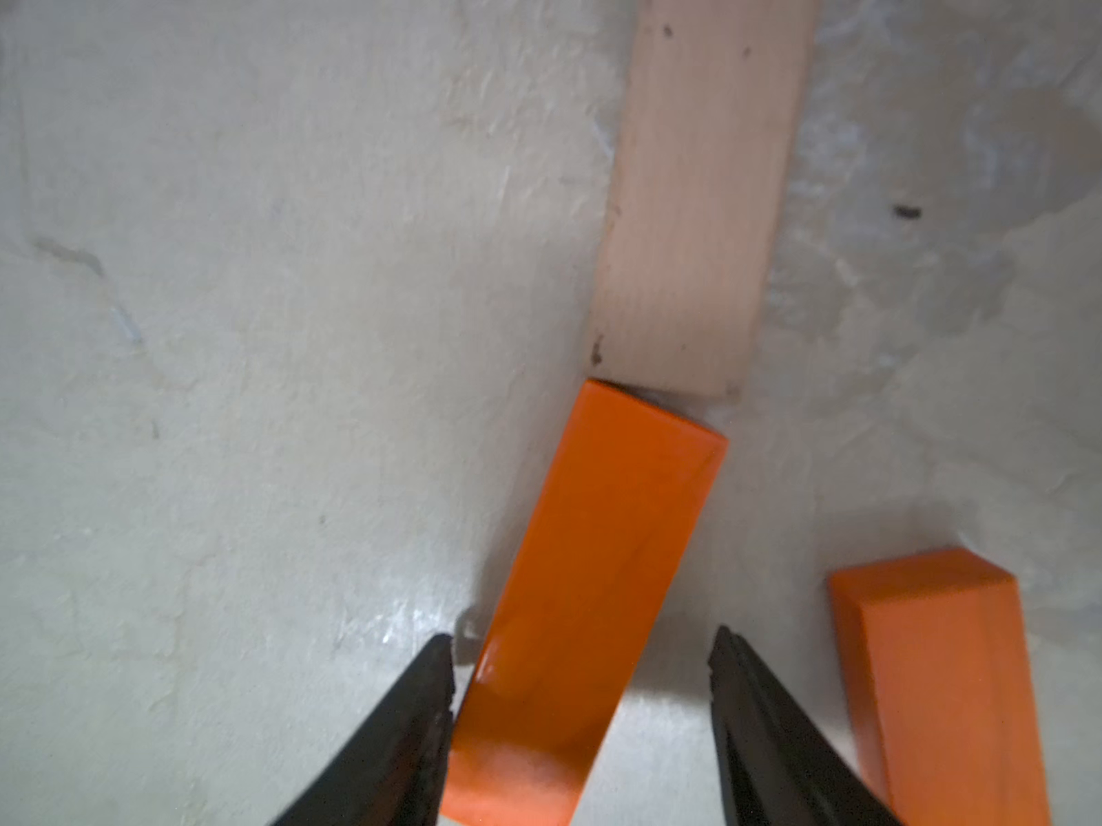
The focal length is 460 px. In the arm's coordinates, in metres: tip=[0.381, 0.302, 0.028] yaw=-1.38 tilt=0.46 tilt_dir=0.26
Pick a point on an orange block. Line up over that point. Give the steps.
Orange block: pixel (636, 462)
Spot straight below the gripper: (587, 675)
Gap right in the image ≈ 0.009 m
Gap up in the image ≈ 0.042 m
Image right, in the arm's axes = (cos(yaw), sin(yaw)) = (cos(-1.38), sin(-1.38)) = (0.190, -0.982)
Image up, in the arm's axes = (-sin(yaw), cos(yaw)) = (0.982, 0.190)
Move = gap right * image right + gap up * image up = 0.009 * (0.190, -0.982) + 0.042 * (0.982, 0.190) = (0.043, -0.001) m
Goal = tip + move = (0.381, 0.302) + (0.043, -0.001) = (0.424, 0.301) m
Length of the move = sqrt(0.043^2 + (-0.001)^2) = 0.043 m
Lined up to begin with (within 0.02 m)? 0.043 >= 0.02, so no
